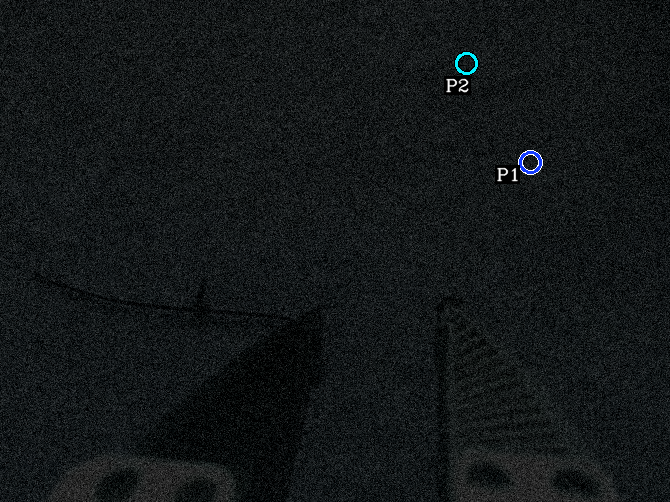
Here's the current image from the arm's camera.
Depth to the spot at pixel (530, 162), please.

About 165 millimeters.

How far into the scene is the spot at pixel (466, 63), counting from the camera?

About 178 millimeters.

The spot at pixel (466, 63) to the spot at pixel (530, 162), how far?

About 45 millimeters.

